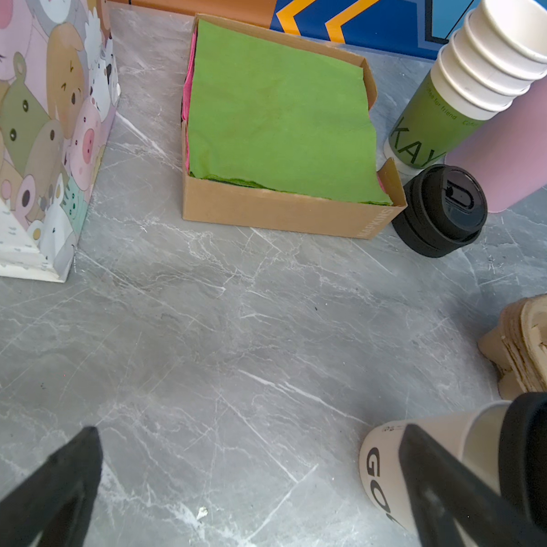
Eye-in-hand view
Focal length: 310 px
How far in front of the end effector tip, along its axis, is the shallow cardboard box at [216, 202]? Spell it out.

twenty centimetres

pointing line of jaws within 3 centimetres of the green napkin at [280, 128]
(Y/N)

N

Please state the horizontal and vertical adjustment that aligns the gripper's axis with the shallow cardboard box at [216, 202]. Spell it out.

three centimetres left, two centimetres up

